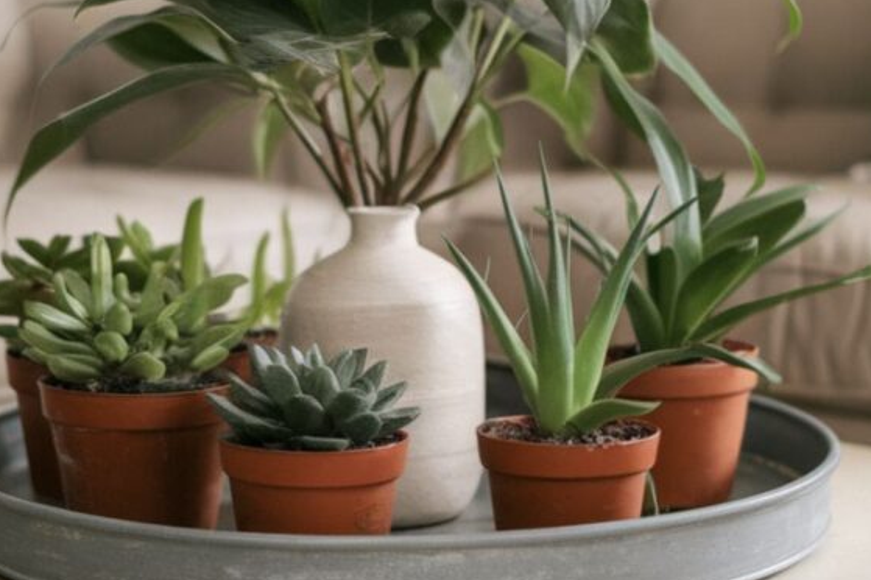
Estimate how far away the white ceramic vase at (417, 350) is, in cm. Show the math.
Edges: (310, 265), (464, 514)
Real size: about 16.8 cm
Size in the image = sqrt((464 - 310)^2 + (514 - 265)^2) = 293 px
Focal length: about 2080 px
Depth = focal length * real size / size in the image = 2080 * 16.8 / 293 = 119.3 cm
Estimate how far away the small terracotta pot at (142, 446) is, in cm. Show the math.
Edges: (53, 447), (220, 448)
Real size: about 9.1 cm
Size in the image = sqrt((220 - 53)^2 + (448 - 447)^2) = 167 px
Depth = focal length * real size / size in the image = 2080 * 9.1 / 167 = 113.3 cm
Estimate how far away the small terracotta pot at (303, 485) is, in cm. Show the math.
Edges: (223, 468), (405, 462)
Real size: about 9.1 cm
Size in the image = sqrt((405 - 223)^2 + (468 - 462)^2) = 182 px
Depth = focal length * real size / size in the image = 2080 * 9.1 / 182 = 104.0 cm
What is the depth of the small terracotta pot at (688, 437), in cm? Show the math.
Edges: (691, 362), (690, 510)
Real size: about 8.6 cm
Size in the image = sqrt((691 - 690)^2 + (510 - 362)^2) = 148 px
Depth = focal length * real size / size in the image = 2080 * 8.6 / 148 = 120.9 cm
